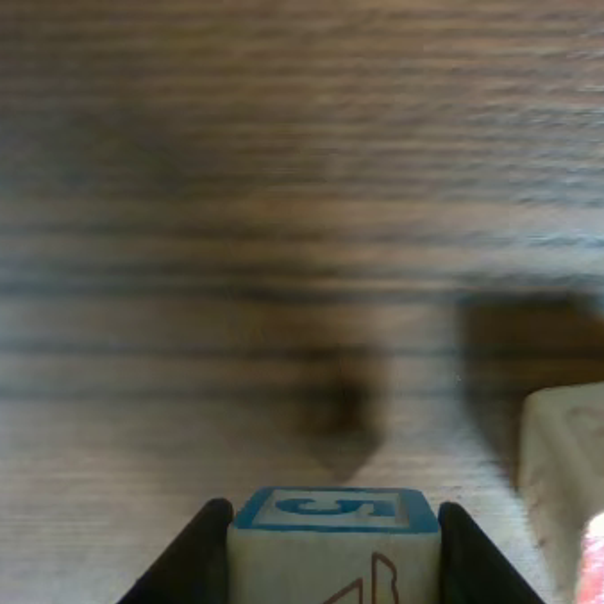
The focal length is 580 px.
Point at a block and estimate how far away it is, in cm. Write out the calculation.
Pixel: (331, 545)
Edges: (229, 565), (438, 565)
Span in the image = 438 - 229 = 209 px
Physical span ≈ 2.9 cm
Distance = focal length * physical span / span in the image = 580 * 2.9 / 209 = 8.0 cm
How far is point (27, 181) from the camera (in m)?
0.09
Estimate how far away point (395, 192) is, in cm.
9.1
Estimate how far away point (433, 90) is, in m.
0.09
